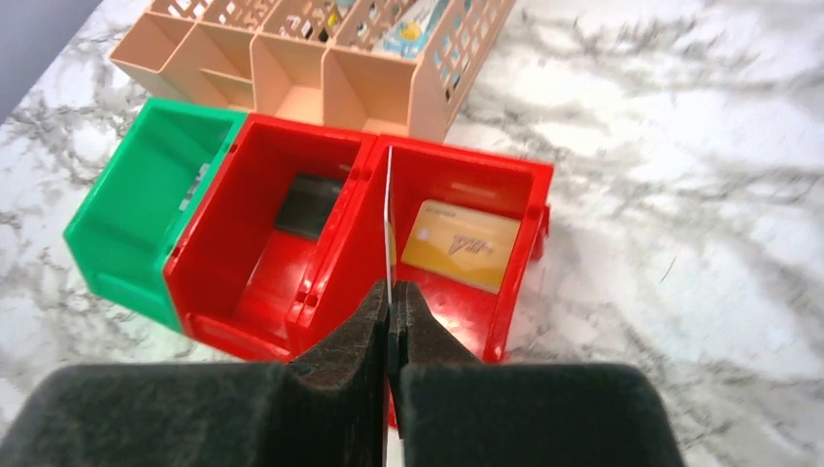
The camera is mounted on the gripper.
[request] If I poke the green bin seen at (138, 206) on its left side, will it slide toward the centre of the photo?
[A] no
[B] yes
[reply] [B]
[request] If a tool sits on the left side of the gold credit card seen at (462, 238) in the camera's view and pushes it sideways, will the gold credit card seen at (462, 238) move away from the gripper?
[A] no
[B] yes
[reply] [B]
